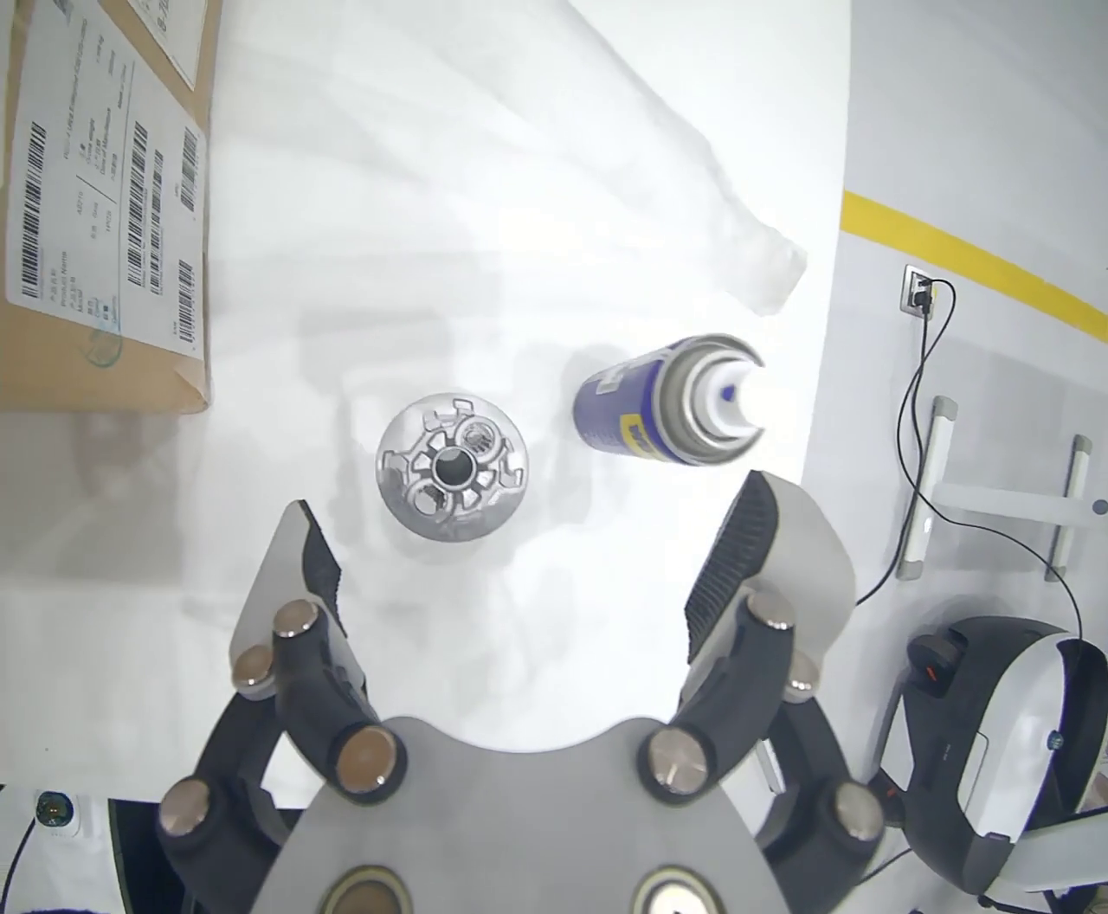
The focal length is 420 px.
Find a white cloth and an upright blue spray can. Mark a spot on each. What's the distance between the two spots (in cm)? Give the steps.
White cloth: pixel (519, 216), depth ~ 20.5 cm
Upright blue spray can: pixel (671, 402), depth ~ 13.2 cm
Difference across the image ~ 11.7 cm
Depth difference = 20.5 - 13.2 = 7.3 cm
Distance = sqrt(difference across the image**2 + depth difference**2) = sqrt(11.7**2 + 7.3**2) = 13.8 cm
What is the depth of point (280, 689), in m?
0.07
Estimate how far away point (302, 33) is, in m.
0.17
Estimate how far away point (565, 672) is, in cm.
24.1
